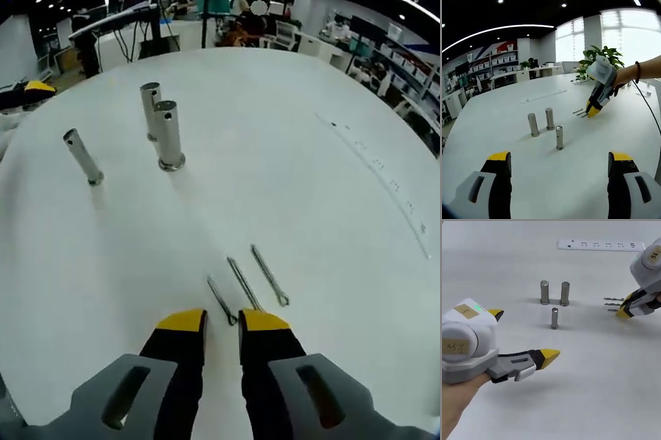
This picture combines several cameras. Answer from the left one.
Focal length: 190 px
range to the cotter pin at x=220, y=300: 13 centimeters
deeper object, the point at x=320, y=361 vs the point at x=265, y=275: the point at x=265, y=275
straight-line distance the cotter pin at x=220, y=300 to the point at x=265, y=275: 4 centimeters
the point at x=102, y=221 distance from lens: 15 centimeters
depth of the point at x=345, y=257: 15 centimeters
